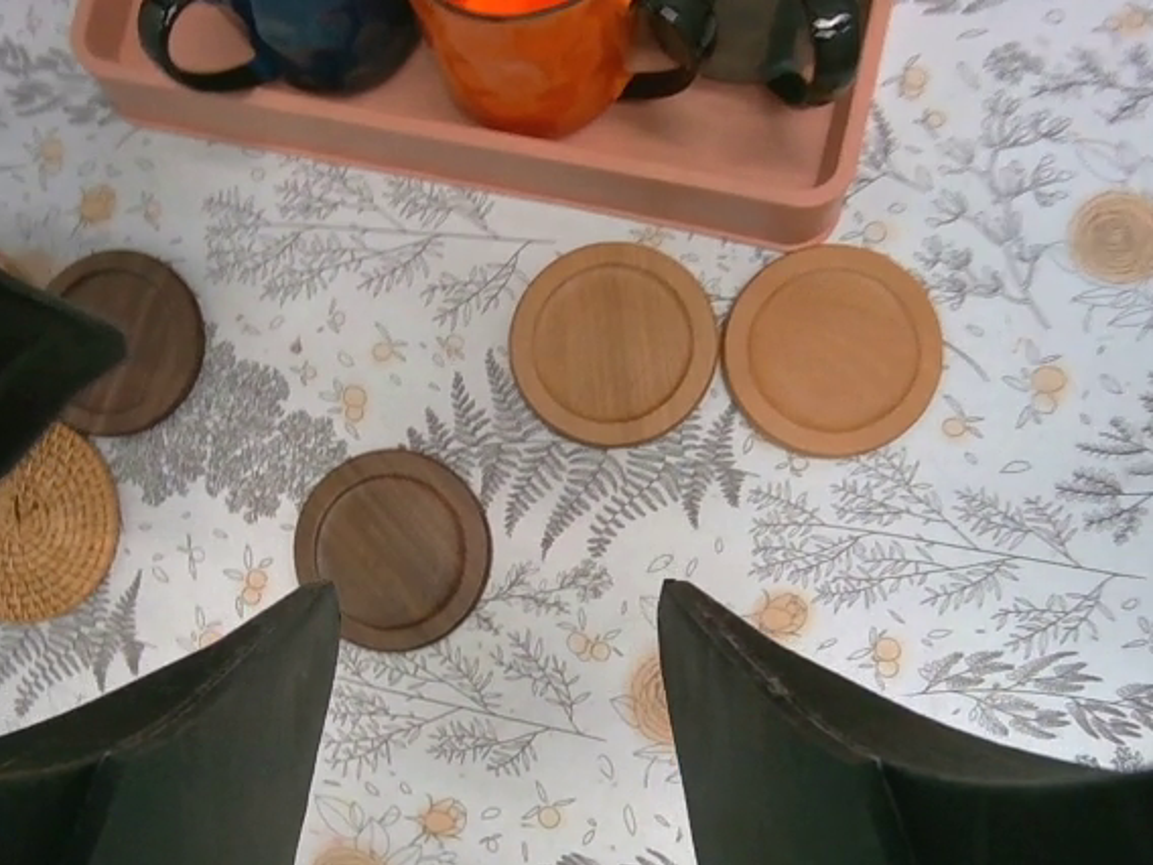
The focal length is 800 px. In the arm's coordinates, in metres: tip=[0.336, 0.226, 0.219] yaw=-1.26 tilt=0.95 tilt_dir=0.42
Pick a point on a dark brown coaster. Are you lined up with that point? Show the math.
Dark brown coaster: at (392, 528)
Where the gripper would land, going straight down: (571, 574)
Offset right in the picture ≈ -0.079 m
Offset up in the picture ≈ 0.020 m
Picture right, in the arm's axes = (cos(yaw), sin(yaw)) = (cos(-1.26), sin(-1.26)) = (0.306, -0.952)
Picture up, in the arm's axes = (-sin(yaw), cos(yaw)) = (0.952, 0.306)
Move = offset right * picture right + offset up * picture up = -0.079 * (0.306, -0.952) + 0.020 * (0.952, 0.306) = (-0.005, 0.081) m
Target = tip + move = (0.336, 0.226) + (-0.005, 0.081) = (0.331, 0.307) m
Length of the move = sqrt((-0.005)^2 + 0.081^2) = 0.081 m
Lined up (within 0.02 m)? 0.081 >= 0.02, so no
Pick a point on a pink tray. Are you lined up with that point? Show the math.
Pink tray: at (721, 161)
Where the gripper would land, going straight down: (571, 574)
Offset right in the picture ≈ 0.065 m
Offset up in the picture ≈ 0.174 m
Picture right, in the arm's axes = (cos(yaw), sin(yaw)) = (cos(-1.26), sin(-1.26)) = (0.306, -0.952)
Picture up, in the arm's axes = (-sin(yaw), cos(yaw)) = (0.952, 0.306)
Move = offset right * picture right + offset up * picture up = 0.065 * (0.306, -0.952) + 0.174 * (0.952, 0.306) = (0.186, -0.009) m
Target = tip + move = (0.336, 0.226) + (0.186, -0.009) = (0.522, 0.217) m
Length of the move = sqrt(0.186^2 + (-0.009)^2) = 0.186 m
Lined up (within 0.02 m)? 0.186 >= 0.02, so no
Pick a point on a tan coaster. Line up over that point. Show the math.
Tan coaster: at (27, 549)
Where the gripper would land, going straight down: (571, 574)
Offset right in the picture ≈ -0.258 m
Offset up in the picture ≈ 0.010 m
Picture right, in the arm's axes = (cos(yaw), sin(yaw)) = (cos(-1.26), sin(-1.26)) = (0.306, -0.952)
Picture up, in the arm's axes = (-sin(yaw), cos(yaw)) = (0.952, 0.306)
Move = offset right * picture right + offset up * picture up = -0.258 * (0.306, -0.952) + 0.010 * (0.952, 0.306) = (-0.069, 0.249) m
Target = tip + move = (0.336, 0.226) + (-0.069, 0.249) = (0.267, 0.475) m
Length of the move = sqrt((-0.069)^2 + 0.249^2) = 0.258 m
Already lined up (within 0.02 m)? 0.258 >= 0.02, so no
